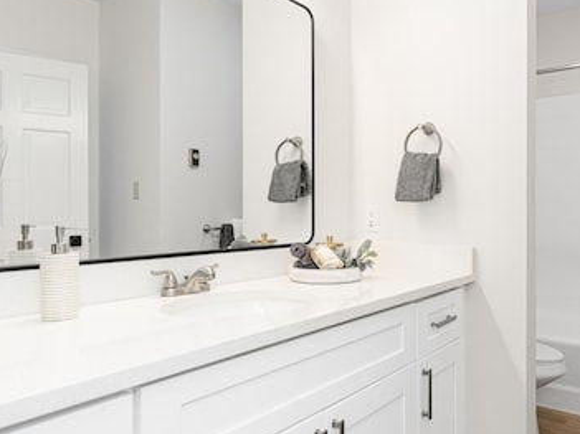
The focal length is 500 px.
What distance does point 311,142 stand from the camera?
202cm

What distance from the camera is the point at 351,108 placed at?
2.19 m

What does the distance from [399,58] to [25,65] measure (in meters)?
1.34

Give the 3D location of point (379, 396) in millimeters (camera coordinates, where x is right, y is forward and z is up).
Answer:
(248, 1351, -490)

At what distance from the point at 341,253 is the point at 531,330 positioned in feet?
2.46

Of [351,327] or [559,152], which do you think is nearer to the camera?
[351,327]

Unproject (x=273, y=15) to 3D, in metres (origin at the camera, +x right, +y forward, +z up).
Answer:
(-0.05, 1.90, 0.76)

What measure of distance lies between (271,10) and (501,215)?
1.14 metres

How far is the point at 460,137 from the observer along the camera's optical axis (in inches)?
72.6

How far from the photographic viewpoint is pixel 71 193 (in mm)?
1383

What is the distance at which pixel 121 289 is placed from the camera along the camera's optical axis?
1463 mm

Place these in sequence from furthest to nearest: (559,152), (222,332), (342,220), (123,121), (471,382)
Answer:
(559,152)
(342,220)
(471,382)
(123,121)
(222,332)

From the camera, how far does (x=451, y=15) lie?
73.4 inches

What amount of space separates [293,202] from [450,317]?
73 centimetres

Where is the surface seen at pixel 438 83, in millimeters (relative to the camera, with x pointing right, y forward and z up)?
(588, 1902, 525)

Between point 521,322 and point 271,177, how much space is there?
1054mm

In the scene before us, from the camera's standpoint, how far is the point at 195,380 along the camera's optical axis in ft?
3.05

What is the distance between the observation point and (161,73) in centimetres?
157

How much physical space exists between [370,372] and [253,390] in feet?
1.37

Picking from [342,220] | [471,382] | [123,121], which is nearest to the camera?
[123,121]

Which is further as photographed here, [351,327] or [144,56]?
[144,56]

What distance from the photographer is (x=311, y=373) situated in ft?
3.81
